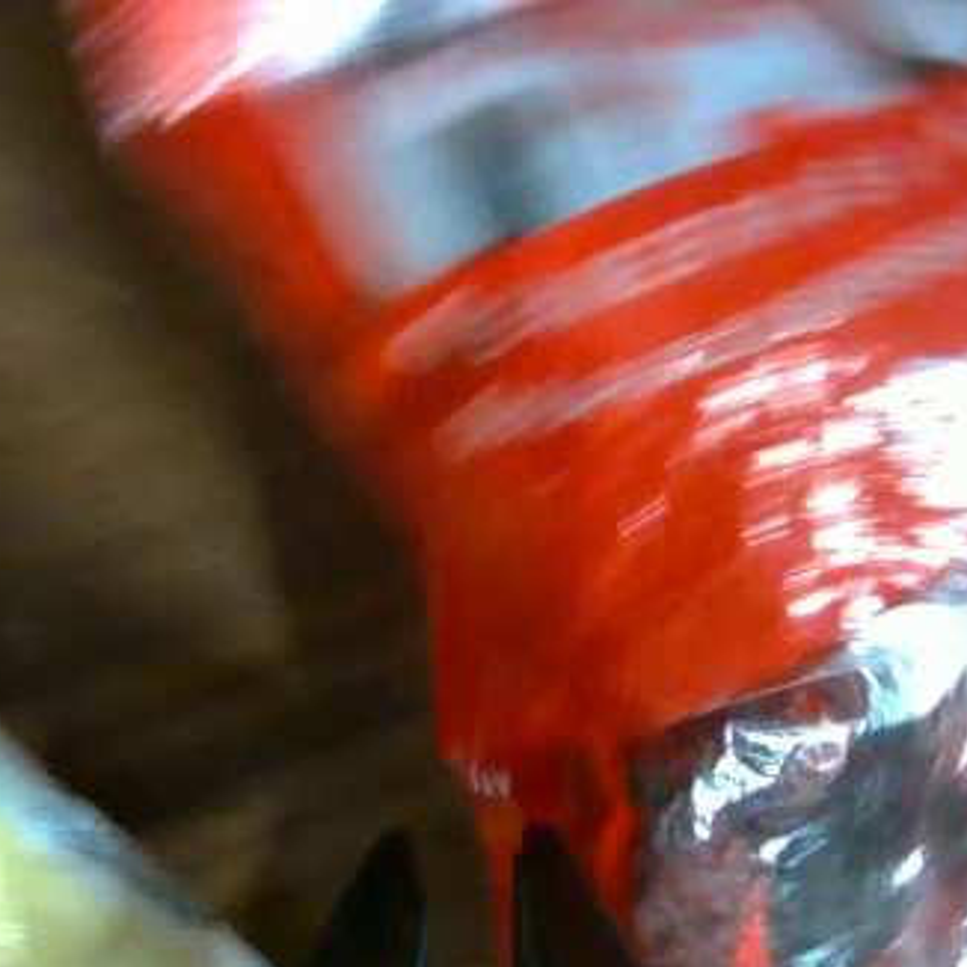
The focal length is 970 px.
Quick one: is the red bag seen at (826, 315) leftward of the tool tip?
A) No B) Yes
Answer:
A)
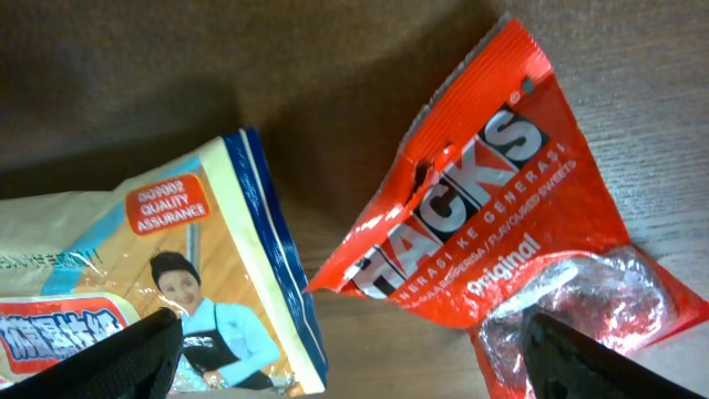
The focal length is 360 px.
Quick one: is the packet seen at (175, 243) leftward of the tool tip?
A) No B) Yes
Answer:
B)
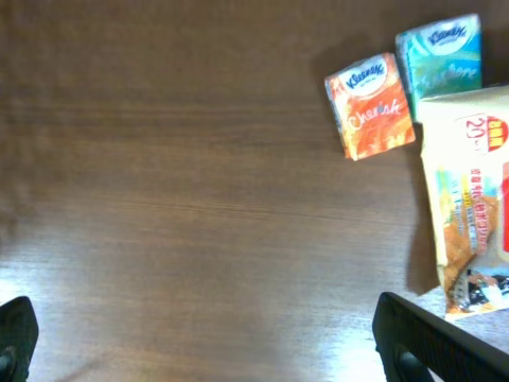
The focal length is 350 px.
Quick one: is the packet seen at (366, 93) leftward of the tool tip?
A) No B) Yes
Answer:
A)
